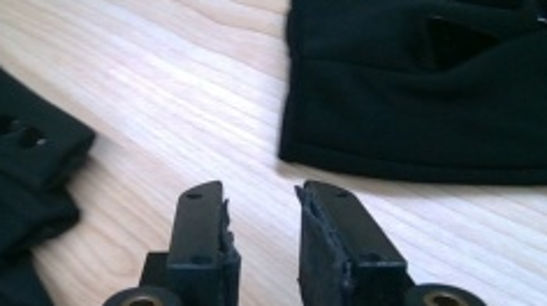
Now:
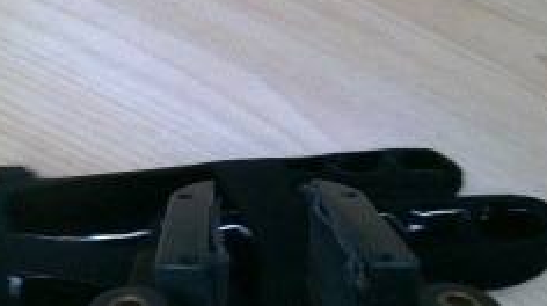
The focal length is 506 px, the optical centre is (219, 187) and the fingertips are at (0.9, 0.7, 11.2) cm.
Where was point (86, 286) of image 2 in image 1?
[480, 32]
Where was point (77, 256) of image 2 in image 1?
[475, 9]
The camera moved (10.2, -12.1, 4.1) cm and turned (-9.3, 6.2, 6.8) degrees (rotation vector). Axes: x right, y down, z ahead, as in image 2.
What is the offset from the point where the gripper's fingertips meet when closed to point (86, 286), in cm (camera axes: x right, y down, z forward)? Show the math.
Match in image 1: (480, 32)
Lens distortion: small
Corrected for the turn = (480, 32) rotated by (9.3, -6.2, -6.8) degrees = (404, -81)
Disparity in y = -81 - 286 = -367 px
Pixels from centre = -81 - 187 = -268 px
Depth = (focal length * move down - pixels from centre * move ahead) / disparity = (506 * (-12.1) - (-268) * 4.1) / (-367) = (-6122.6 - (-1098.8)) / (-367) = -5023.8 / (-367) = 13.7 cm
Right of the camera = (x - centre x) * depth / focal length = (86 - 219) * 13.7 / 506 = -3.6 cm
Down from the camera = (y - centre y) * depth / focal length = (286 - 187) * 13.7 / 506 = 2.7 cm
From the fingertips = (right, down, depth) - fingertips = (-3.6, 2.7, 13.7) - (0.9, 0.7, 11.2) = (-4.5, 2.0, 2.5) cm
Between the fingers? no
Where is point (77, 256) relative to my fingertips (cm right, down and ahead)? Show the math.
Match in image 1: (475, 9)
Lens distortion: small
Corrected for the turn = (475, 9) rotated by (9.3, -6.2, -6.8) degrees = (398, -106)
Disparity in y = -106 - 256 = -362 px
Pixels from centre = -106 - 187 = -293 px
Depth = (focal length * move down - pixels from centre * move ahead) / disparity = (506 * (-12.1) - (-293) * 4.1) / (-362) = (-6122.6 - (-1201.3)) / (-362) = -4921.3 / (-362) = 13.6 cm
Right of the camera = (x - centre x) * depth / focal length = (77 - 219) * 13.6 / 506 = -3.8 cm
Down from the camera = (y - centre y) * depth / focal length = (256 - 187) * 13.6 / 506 = 1.9 cm
From the fingertips = (right, down, depth) - fingertips = (-3.8, 1.9, 13.6) - (0.9, 0.7, 11.2) = (-4.7, 1.2, 2.4) cm
Between the fingers? no
